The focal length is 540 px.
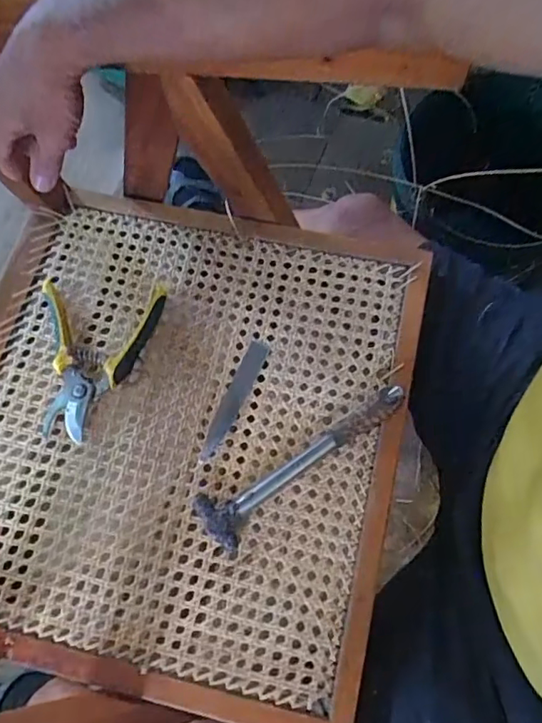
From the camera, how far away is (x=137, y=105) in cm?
50.5

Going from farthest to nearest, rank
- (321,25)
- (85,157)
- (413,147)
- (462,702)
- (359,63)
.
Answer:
(85,157)
(413,147)
(462,702)
(359,63)
(321,25)

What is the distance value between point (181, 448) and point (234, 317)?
0.153 metres

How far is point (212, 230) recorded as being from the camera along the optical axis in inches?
24.63

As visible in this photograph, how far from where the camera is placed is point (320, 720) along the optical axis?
48.7cm

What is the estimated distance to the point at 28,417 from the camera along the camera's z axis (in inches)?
22.74

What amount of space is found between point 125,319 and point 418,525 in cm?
65.5

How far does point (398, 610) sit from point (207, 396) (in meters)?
0.297

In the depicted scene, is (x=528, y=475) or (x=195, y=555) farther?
(x=195, y=555)

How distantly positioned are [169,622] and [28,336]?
337 millimetres

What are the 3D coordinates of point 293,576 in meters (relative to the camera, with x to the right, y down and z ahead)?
(0.022, 0.206, 0.522)

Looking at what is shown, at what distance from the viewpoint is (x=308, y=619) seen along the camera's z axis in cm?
51.1

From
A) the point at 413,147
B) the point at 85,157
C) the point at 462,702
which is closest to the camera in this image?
the point at 462,702

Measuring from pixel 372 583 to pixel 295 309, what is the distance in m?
0.292

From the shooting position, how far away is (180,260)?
0.621 m

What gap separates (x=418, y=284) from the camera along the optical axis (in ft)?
1.952

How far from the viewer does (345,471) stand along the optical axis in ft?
1.800

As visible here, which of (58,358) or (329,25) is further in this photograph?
(58,358)

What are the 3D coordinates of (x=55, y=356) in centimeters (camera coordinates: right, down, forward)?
(-22.7, -0.5, 57.6)

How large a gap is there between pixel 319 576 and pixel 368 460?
12.1 centimetres

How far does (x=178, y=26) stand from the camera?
1.140 ft

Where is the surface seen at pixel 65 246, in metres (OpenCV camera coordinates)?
(-0.239, -0.134, 0.635)

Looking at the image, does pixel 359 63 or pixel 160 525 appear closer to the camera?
pixel 359 63
